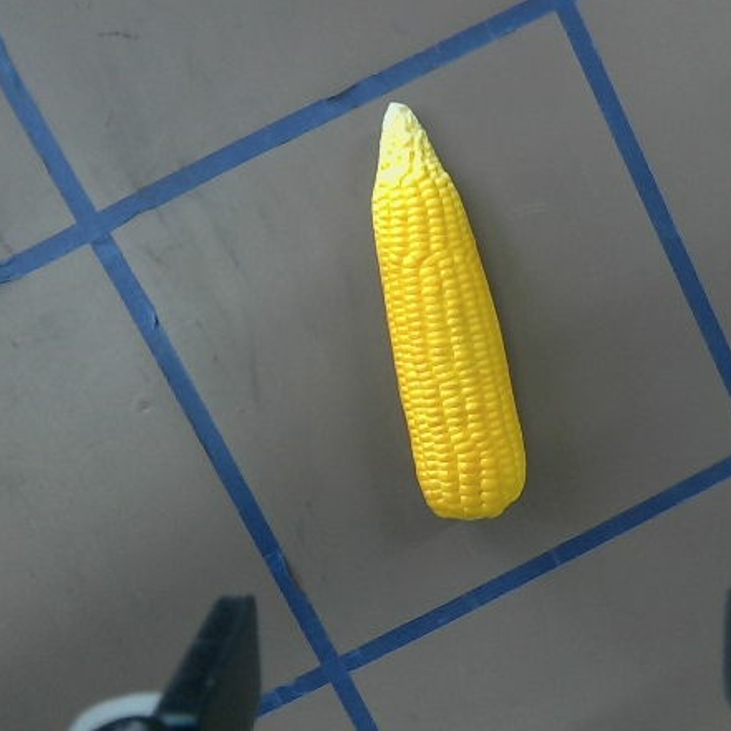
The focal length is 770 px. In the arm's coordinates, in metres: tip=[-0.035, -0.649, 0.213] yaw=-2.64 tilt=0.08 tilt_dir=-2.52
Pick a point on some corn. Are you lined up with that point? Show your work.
Corn: pixel (456, 392)
Spot straight below the gripper: (422, 434)
Gap right in the image ≈ 0.014 m
Gap up in the image ≈ 0.019 m
Image right, in the arm's axes = (cos(yaw), sin(yaw)) = (cos(-2.64), sin(-2.64)) = (-0.877, -0.481)
Image up, in the arm's axes = (-sin(yaw), cos(yaw)) = (0.481, -0.877)
Move = gap right × image right + gap up × image up = 0.014 × (-0.877, -0.481) + 0.019 × (0.481, -0.877) = (-0.003, -0.023) m
New position = tip + move = (-0.035, -0.649) + (-0.003, -0.023) = (-0.038, -0.672) m
Distance to move = √((-0.003)² + (-0.023)²) = 0.023 m
Lined up (within 0.02 m)? 0.023 ≥ 0.02, so no
